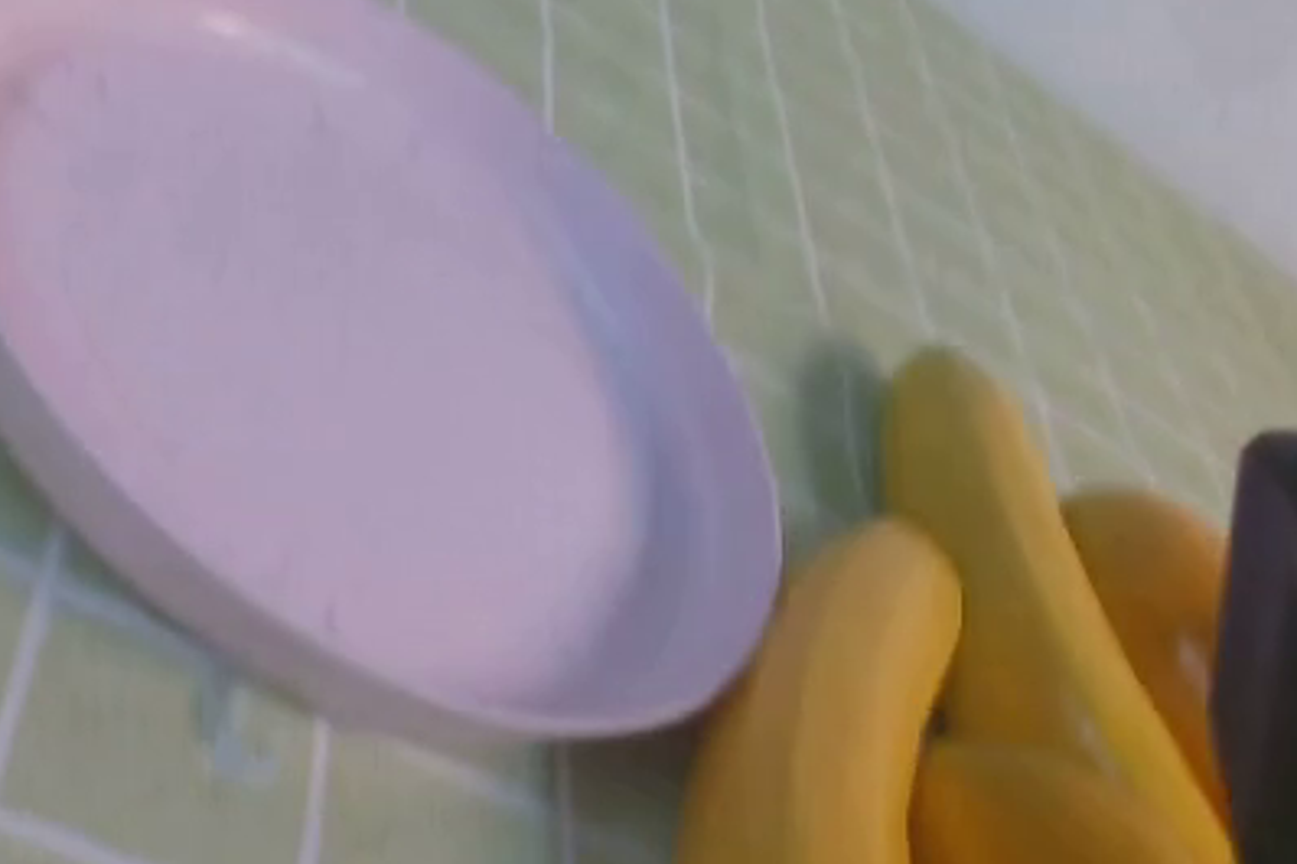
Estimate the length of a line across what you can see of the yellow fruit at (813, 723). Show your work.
Physical size: about 3.7 cm
Endpoints: (718, 709), (921, 740)
Size in the image = sqrt((921 - 718)^2 + (740 - 709)^2) = 205 px
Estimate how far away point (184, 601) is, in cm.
28.6
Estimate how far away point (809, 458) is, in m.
0.473
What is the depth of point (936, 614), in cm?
39.9
